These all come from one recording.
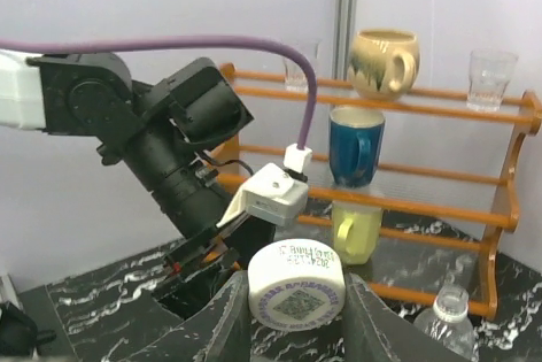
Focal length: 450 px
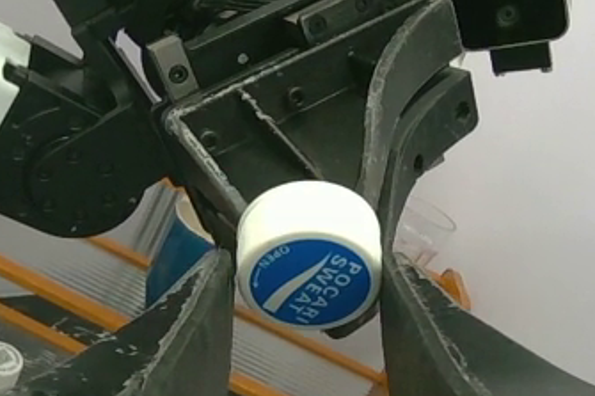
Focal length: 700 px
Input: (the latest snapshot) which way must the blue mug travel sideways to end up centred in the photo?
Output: right
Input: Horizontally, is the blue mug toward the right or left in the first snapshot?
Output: right
